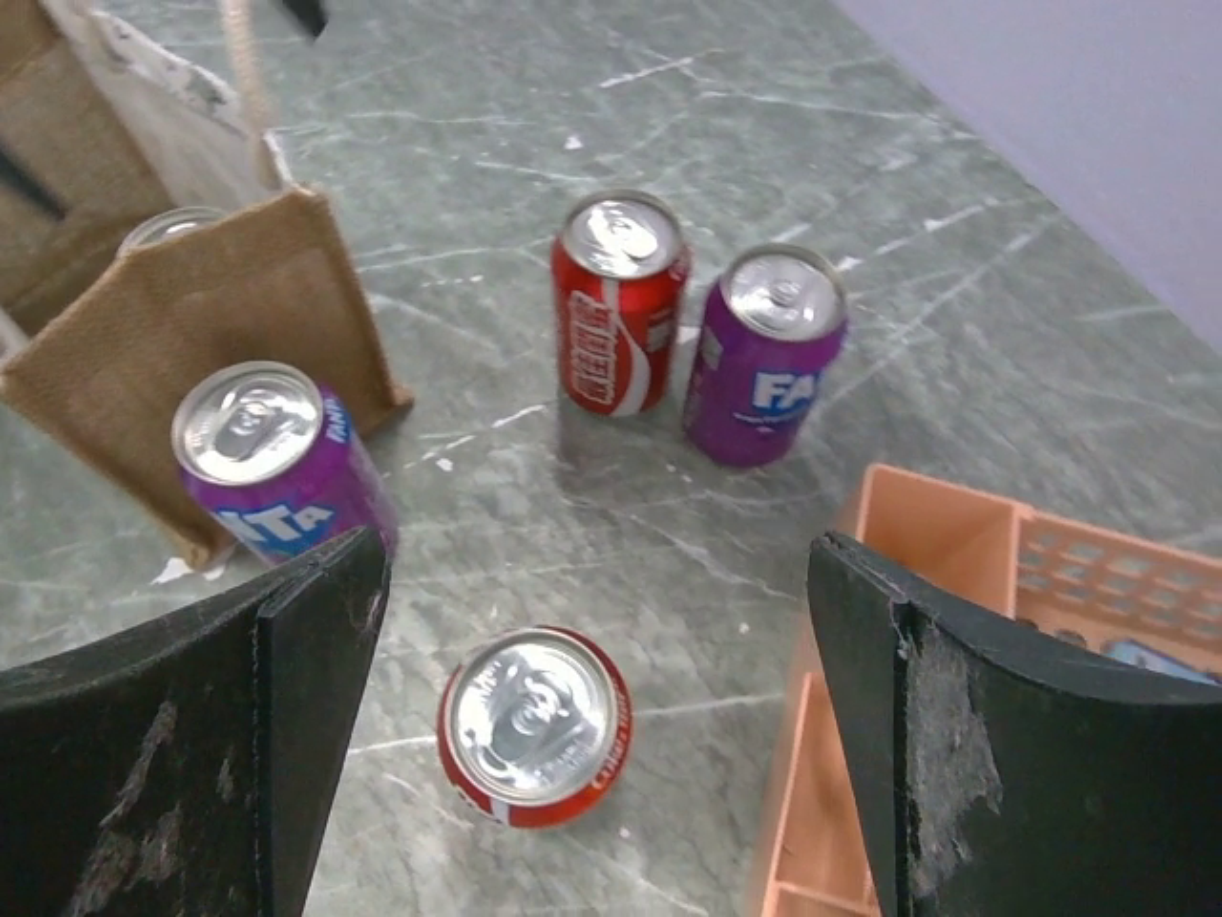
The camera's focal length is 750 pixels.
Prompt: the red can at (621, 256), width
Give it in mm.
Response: 57 mm

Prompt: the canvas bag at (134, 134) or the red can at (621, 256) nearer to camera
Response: the red can

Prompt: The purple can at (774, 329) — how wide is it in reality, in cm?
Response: 5.5 cm

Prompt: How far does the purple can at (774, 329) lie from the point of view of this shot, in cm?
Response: 31.5 cm

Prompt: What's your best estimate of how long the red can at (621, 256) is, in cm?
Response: 11.7 cm

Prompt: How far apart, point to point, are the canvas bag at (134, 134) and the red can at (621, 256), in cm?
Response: 28.9 cm

